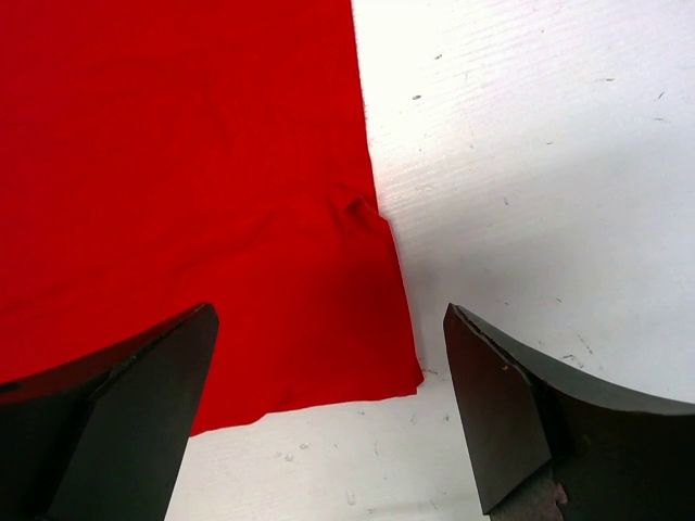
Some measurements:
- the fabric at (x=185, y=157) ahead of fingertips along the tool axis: 12.1 cm
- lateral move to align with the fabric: left by 8.9 cm
